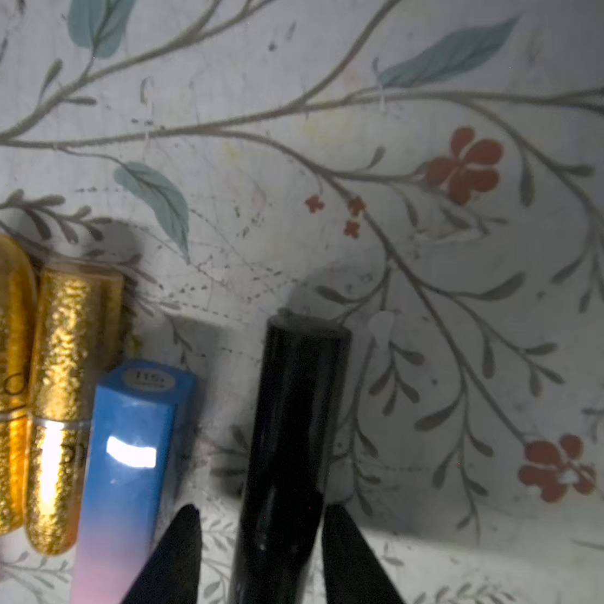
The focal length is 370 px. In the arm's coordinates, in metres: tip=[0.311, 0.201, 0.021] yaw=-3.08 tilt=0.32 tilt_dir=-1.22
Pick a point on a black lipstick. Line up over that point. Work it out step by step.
Black lipstick: pixel (286, 440)
Where the gripper would land: (269, 527)
Gap right in the image ~ 0.005 m
Gap up in the image ~ 0.027 m
Image right, in the arm's axes = (cos(yaw), sin(yaw)) = (cos(-3.08), sin(-3.08)) = (-0.998, -0.062)
Image up, in the arm's axes = (-sin(yaw), cos(yaw)) = (0.062, -0.998)
Move = gap right * image right + gap up * image up = 0.005 * (-0.998, -0.062) + 0.027 * (0.062, -0.998) = (-0.003, -0.027) m
Goal = tip + move = (0.311, 0.201) + (-0.003, -0.027) = (0.308, 0.174) m
Distance to move = sqrt((-0.003)**2 + (-0.027)**2) = 0.027 m
Lined up before moving (within 0.02 m)? 0.027 >= 0.02, so no
